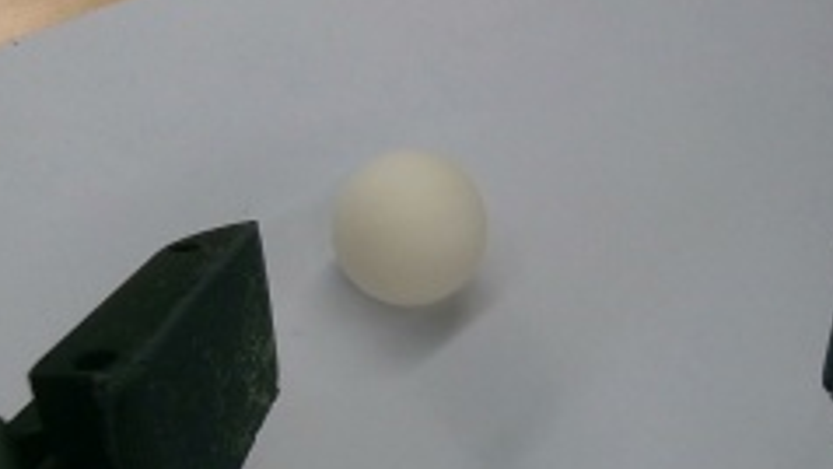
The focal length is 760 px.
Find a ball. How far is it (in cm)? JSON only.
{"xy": [411, 229], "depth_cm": 18.2}
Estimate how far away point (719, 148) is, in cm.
26.6
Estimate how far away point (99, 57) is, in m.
0.24
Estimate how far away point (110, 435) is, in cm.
7.0
